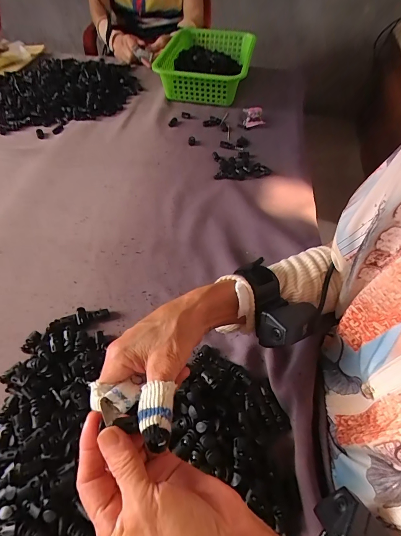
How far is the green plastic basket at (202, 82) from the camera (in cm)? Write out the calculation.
Endpoints: (152, 67), (249, 67)
Actual size ≈ 25.9 cm
Size in the image = 249 − 152 = 97 px
Focal length ≈ 300 px
Distance from the camera = focal length × actual size ÷ size in the image = 300 × 25.9 ÷ 97 = 80.1 cm
